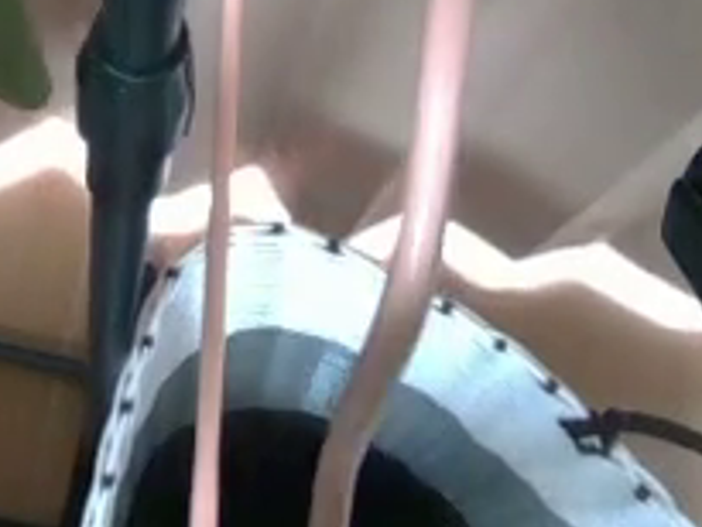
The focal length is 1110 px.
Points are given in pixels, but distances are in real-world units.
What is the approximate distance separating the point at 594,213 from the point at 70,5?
0.536 meters

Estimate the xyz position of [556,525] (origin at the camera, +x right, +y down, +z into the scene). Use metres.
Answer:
(0.148, 0.194, 0.863)

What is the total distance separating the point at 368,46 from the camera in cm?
86.5

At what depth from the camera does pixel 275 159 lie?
3.579 ft

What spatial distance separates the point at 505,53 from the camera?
33.76 inches

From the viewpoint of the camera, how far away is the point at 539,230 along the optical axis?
3.841ft

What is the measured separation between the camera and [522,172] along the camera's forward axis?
3.444ft

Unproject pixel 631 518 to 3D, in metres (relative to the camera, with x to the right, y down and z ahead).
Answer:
(0.176, 0.163, 0.751)

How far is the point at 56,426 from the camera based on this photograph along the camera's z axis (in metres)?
1.049

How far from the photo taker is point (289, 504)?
3.265 ft

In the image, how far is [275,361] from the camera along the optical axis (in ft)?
2.961

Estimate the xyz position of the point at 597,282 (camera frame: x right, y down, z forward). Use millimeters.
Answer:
(261, 21, 1260)

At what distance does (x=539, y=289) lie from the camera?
1254 mm
